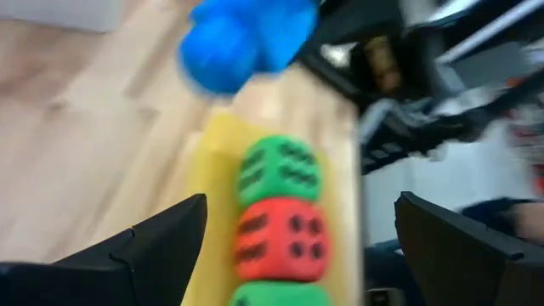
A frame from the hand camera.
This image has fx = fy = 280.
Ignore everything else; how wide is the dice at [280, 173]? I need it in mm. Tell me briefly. Close to 100 mm.
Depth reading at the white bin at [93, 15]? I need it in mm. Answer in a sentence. That's 307 mm.
